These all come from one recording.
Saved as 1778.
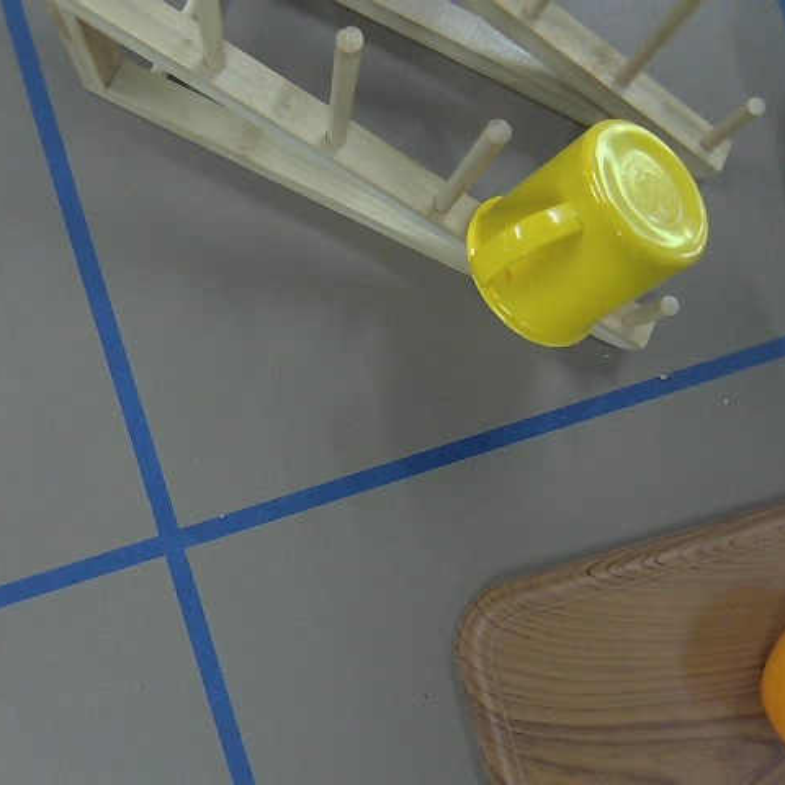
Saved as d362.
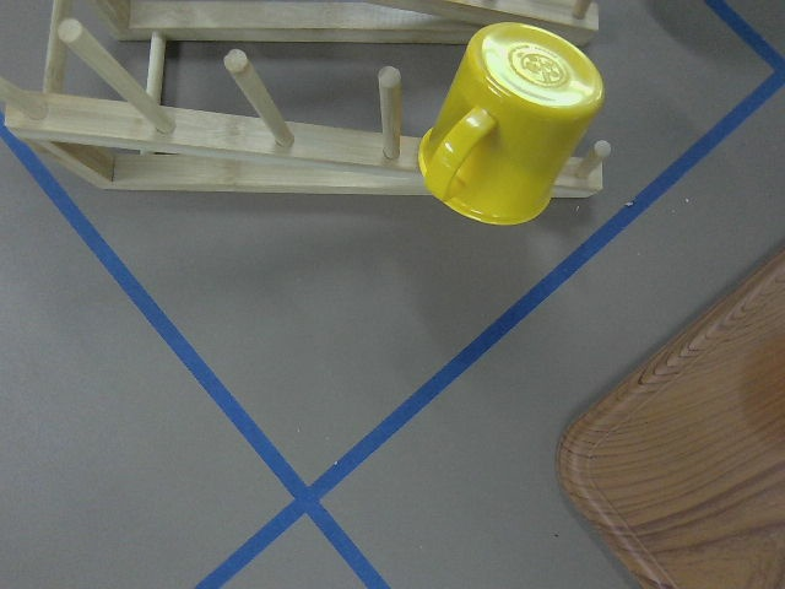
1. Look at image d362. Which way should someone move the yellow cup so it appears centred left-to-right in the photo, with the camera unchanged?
Left
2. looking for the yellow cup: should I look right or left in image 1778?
Right
